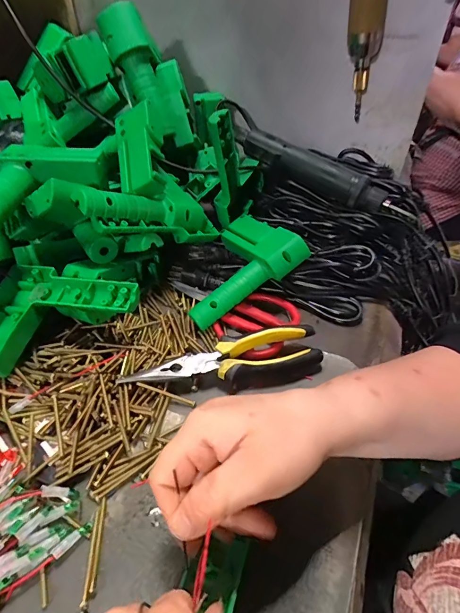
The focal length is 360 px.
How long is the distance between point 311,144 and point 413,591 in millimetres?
608

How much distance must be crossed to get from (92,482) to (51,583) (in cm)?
6.3

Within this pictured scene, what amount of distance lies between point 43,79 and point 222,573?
60.7 cm

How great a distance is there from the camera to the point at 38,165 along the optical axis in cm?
39.2

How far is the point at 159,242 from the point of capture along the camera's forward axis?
41.6 centimetres

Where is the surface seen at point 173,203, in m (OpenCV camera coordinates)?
(-0.065, -0.118, 0.419)

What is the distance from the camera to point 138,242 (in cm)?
40.6

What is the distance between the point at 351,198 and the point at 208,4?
0.336 metres

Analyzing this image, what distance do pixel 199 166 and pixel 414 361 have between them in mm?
401

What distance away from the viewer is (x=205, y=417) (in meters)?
0.206

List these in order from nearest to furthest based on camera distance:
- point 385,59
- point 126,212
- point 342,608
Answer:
1. point 342,608
2. point 126,212
3. point 385,59

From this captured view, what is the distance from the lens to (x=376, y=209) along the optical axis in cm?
49.0

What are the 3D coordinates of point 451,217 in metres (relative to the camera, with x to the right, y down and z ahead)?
(0.656, -0.262, 1.080)

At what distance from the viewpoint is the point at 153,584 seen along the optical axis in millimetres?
237

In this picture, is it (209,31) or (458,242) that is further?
(458,242)

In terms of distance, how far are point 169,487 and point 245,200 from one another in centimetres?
43.5

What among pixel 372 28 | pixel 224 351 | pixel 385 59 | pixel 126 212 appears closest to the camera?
pixel 224 351

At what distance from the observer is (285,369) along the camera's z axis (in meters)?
0.350

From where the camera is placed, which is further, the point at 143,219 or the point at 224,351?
the point at 143,219

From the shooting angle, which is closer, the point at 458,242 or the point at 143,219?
the point at 143,219

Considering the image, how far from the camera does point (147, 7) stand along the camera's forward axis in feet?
1.892

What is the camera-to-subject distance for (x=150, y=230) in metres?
0.402

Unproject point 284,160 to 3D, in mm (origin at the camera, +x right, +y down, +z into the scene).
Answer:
(76, -203, 509)
